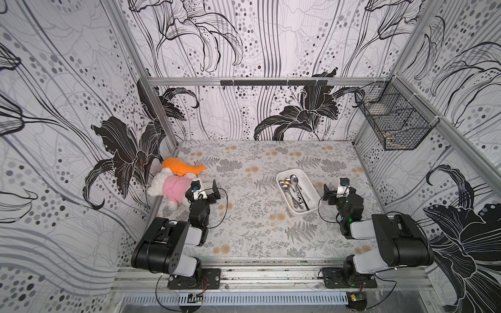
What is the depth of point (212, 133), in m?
1.219
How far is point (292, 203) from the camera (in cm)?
95.7
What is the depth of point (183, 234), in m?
0.497
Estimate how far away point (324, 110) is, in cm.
109.7
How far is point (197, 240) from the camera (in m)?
0.659
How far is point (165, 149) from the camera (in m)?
1.178
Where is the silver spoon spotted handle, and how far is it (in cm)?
(299, 197), 95.8 cm
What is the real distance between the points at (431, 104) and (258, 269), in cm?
94.8
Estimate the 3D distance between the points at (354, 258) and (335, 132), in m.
0.789
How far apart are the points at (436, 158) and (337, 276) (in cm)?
59.2
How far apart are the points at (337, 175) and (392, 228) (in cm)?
61.2
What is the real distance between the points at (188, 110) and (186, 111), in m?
0.019
